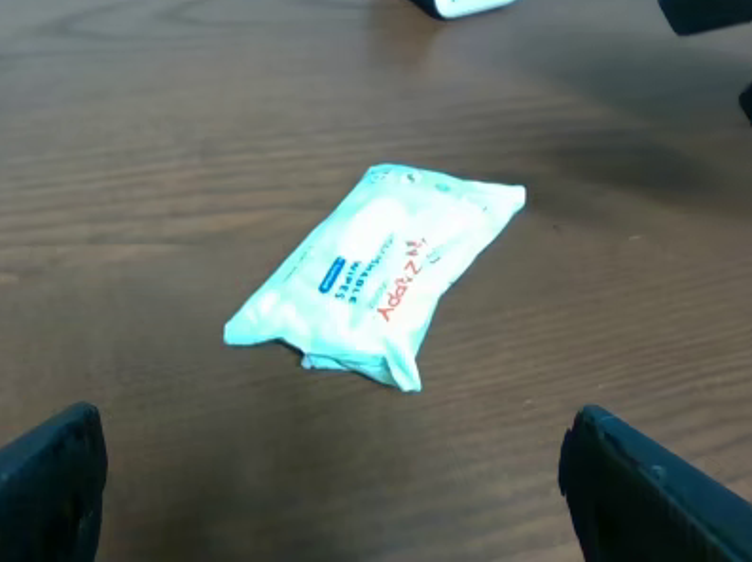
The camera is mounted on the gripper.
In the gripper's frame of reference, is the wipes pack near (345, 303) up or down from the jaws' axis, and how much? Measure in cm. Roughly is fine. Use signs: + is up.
-6
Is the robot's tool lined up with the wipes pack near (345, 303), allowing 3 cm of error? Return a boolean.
false
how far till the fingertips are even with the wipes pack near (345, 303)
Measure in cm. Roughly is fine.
13
